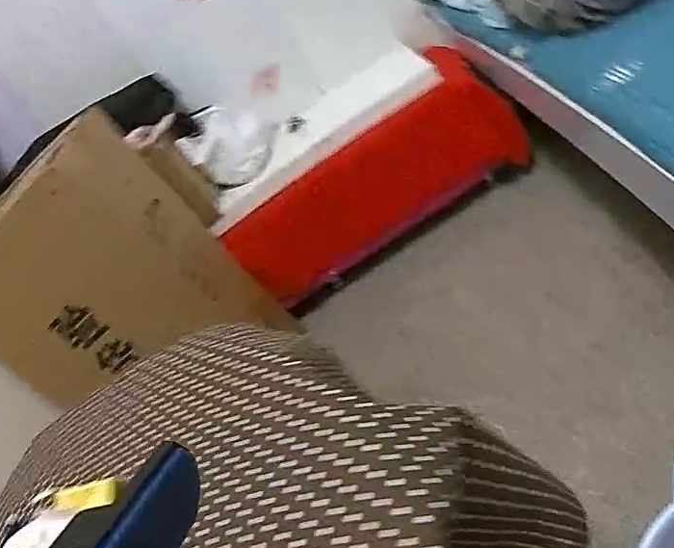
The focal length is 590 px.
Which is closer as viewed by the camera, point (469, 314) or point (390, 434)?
point (390, 434)

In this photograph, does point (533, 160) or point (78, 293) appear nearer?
point (78, 293)

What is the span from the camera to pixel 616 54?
89.4cm

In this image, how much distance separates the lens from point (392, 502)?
10.04 inches

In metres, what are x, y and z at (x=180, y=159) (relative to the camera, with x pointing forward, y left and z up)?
(1.446, 0.400, 0.285)

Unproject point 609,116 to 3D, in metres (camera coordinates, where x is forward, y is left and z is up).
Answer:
(0.820, -0.412, 0.247)

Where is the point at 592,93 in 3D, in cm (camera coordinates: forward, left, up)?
(87.1, -40.7, 29.7)

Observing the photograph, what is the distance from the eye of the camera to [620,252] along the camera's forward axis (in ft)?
3.819

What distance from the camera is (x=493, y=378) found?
1.159m

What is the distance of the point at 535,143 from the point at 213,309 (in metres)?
1.003

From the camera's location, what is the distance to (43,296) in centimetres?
108.4

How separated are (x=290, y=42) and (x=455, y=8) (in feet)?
1.554

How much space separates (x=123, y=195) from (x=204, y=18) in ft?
2.197

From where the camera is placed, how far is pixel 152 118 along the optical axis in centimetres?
145.7

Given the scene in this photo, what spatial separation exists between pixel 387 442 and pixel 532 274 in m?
1.081

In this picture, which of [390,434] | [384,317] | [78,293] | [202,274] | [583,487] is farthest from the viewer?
[384,317]

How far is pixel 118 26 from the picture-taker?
58.33 inches

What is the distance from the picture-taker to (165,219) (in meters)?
1.238

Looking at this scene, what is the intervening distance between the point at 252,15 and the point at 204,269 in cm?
74.0

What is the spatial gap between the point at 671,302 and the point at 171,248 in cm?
100.2

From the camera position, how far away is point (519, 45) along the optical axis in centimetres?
112.4

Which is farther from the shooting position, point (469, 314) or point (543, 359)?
point (469, 314)

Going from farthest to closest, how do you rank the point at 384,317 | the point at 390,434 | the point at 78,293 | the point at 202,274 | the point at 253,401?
the point at 384,317, the point at 202,274, the point at 78,293, the point at 253,401, the point at 390,434
